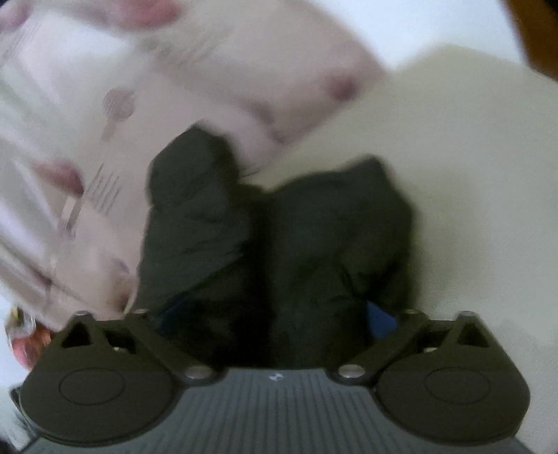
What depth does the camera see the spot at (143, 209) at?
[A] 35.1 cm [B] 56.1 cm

[B] 56.1 cm

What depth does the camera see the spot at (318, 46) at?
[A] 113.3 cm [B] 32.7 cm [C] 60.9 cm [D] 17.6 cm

[B] 32.7 cm

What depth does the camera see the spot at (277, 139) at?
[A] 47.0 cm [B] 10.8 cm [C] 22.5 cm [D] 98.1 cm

[A] 47.0 cm

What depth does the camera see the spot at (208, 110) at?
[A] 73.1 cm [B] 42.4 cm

[B] 42.4 cm

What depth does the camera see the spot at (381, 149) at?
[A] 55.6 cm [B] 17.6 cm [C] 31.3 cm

[C] 31.3 cm

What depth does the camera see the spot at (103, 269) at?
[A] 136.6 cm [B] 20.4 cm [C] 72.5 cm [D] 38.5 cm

[C] 72.5 cm

